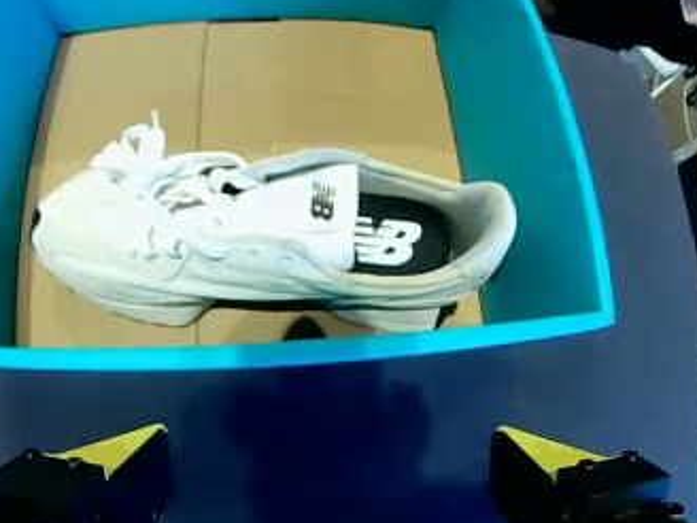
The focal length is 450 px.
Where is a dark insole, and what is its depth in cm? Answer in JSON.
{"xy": [400, 232], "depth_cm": 28.3}
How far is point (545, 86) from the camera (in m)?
0.23
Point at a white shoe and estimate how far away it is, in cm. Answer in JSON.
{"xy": [156, 237], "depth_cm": 21.3}
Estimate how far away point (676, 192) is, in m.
0.41
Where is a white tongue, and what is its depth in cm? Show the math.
Position in the image: (307, 207)
Edge pixels: (233, 207), (356, 217)
Span in pixels = sqrt((356 - 233)^2 + (217 - 207)^2) = 123 px
Real span: about 6.1 cm
Distance = focal length * real span / span in pixels = 450 * 6.1 / 123 = 22.3 cm
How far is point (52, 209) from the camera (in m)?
0.23
